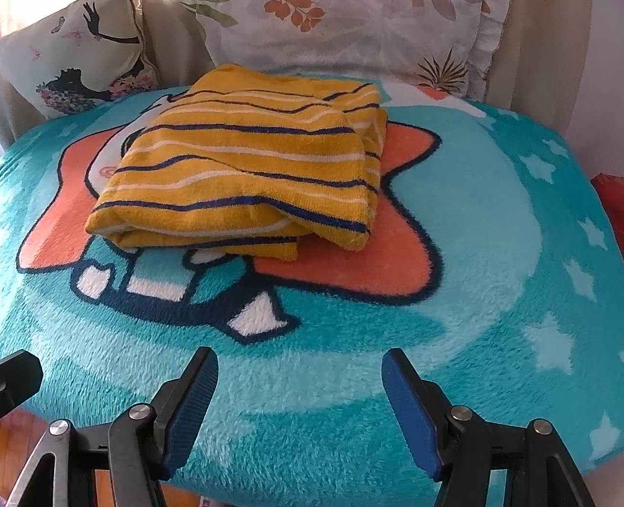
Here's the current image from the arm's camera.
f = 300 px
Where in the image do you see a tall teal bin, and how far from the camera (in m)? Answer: Can't see any tall teal bin
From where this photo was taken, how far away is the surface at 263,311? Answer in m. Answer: Roughly 0.200m
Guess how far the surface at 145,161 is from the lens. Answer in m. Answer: Roughly 0.222m
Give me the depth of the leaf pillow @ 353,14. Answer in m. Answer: Roughly 0.318m
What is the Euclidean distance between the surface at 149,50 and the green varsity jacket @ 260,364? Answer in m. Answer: Can't see any green varsity jacket
